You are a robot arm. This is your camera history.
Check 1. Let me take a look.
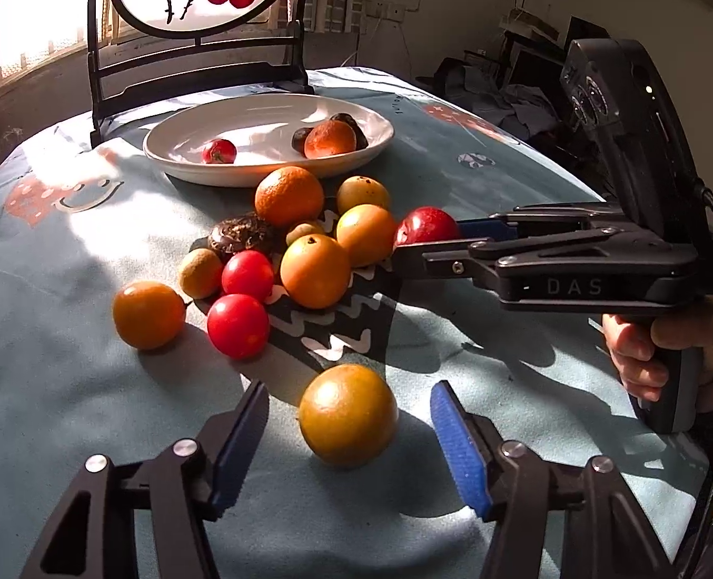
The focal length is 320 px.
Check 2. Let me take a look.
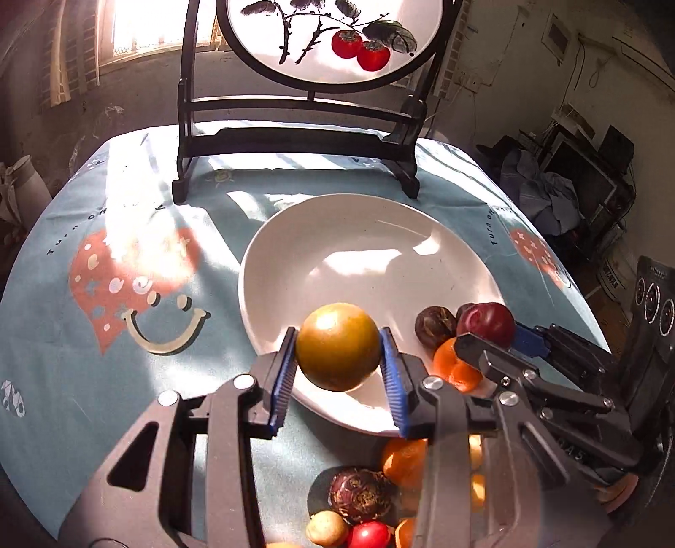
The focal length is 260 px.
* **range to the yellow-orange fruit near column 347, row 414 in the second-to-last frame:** 10.4 centimeters
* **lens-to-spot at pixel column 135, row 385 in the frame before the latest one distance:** 12.5 centimeters
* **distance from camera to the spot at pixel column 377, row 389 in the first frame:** 11.3 centimeters
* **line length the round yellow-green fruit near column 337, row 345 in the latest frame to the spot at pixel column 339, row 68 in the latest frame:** 33.9 centimeters
